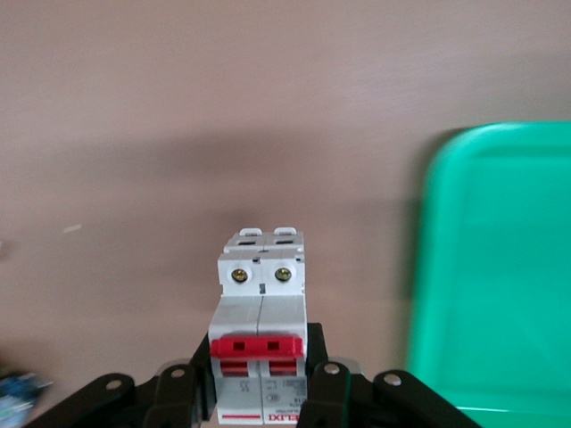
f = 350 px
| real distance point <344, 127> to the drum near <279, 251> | Not found. |
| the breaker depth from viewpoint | 12.4 centimeters. |
